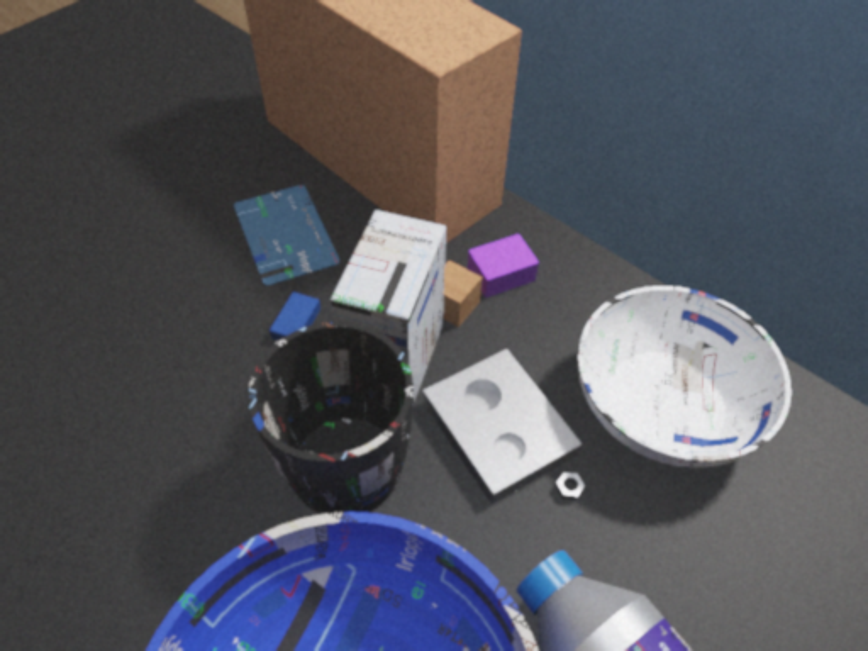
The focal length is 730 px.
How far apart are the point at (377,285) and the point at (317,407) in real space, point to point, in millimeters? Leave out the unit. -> 85
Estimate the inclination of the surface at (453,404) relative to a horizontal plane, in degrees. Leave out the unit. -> 0
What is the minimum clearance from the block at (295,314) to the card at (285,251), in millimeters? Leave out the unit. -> 21
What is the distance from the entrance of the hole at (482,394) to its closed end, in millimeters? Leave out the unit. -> 11
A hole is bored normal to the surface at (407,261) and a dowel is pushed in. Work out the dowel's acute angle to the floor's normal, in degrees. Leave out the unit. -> 0
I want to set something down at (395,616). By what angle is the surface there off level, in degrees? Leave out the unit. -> 36
